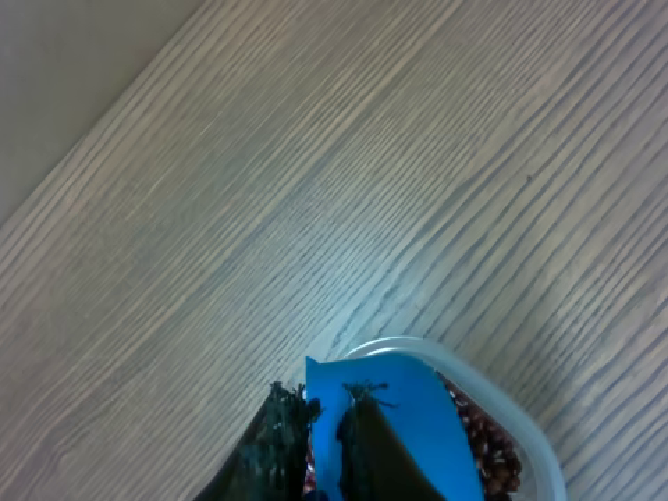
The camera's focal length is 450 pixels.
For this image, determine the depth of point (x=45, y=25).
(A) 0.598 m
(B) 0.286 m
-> B
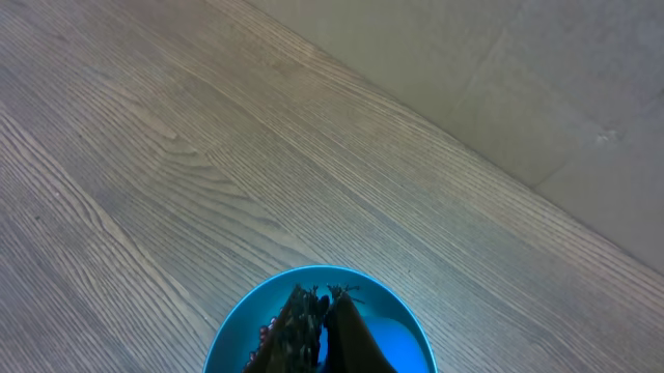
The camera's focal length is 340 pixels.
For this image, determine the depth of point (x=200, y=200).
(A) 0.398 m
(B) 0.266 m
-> A
